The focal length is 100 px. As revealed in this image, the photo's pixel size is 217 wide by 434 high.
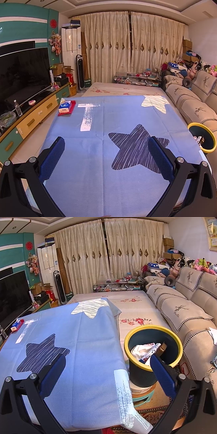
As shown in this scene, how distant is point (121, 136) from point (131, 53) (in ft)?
9.187

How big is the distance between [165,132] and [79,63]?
238.5 centimetres

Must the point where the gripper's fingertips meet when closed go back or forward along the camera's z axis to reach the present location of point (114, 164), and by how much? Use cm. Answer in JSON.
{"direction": "forward", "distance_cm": 12.7}

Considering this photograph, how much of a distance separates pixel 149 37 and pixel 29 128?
10.897 feet

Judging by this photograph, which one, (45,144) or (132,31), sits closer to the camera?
(45,144)

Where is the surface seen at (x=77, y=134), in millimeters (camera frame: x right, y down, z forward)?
(-111, 95, 355)

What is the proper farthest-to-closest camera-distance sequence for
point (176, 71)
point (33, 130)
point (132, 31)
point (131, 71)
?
point (131, 71)
point (132, 31)
point (176, 71)
point (33, 130)

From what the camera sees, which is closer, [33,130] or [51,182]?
[51,182]

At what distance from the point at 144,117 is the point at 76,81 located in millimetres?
2406

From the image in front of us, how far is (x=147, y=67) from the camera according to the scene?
268.0 cm

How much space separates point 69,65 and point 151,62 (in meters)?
2.247

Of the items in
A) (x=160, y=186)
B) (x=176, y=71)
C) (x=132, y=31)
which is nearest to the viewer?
(x=160, y=186)

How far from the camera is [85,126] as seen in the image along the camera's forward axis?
0.396 meters

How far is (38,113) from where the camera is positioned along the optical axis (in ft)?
4.271

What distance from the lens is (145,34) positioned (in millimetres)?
2137

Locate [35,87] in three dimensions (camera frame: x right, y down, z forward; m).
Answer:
(-1.296, -0.372, 1.470)

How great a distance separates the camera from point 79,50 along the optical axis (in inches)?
88.88

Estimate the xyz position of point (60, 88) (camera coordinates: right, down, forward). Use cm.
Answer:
(-93.8, -38.8, 181.4)

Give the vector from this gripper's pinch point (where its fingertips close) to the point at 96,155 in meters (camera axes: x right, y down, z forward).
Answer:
(-0.031, 0.103, 0.154)

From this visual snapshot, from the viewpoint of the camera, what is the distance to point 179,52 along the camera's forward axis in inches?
82.44

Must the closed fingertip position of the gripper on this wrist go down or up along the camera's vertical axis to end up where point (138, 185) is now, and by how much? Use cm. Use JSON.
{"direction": "down", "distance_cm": 15.9}

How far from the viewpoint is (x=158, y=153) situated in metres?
0.082

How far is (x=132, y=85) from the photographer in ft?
8.152

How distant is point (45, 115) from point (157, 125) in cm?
165.1

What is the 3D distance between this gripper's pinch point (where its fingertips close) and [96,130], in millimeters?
253

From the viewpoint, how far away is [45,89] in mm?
1700
